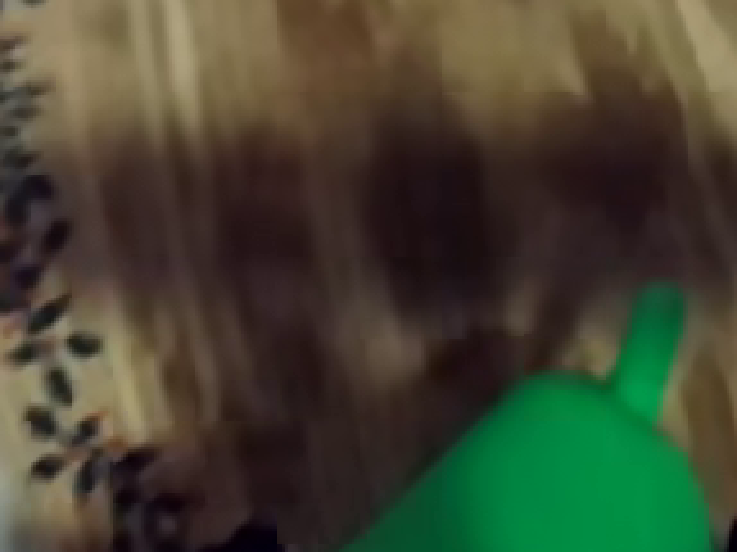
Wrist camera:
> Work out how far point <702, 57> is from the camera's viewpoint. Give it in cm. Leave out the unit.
18.7
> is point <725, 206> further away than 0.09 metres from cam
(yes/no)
yes
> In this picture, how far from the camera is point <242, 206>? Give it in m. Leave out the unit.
0.206
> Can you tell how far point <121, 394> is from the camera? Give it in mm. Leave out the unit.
214
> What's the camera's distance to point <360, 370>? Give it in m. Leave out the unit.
0.206
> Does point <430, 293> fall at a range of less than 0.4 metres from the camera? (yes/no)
yes
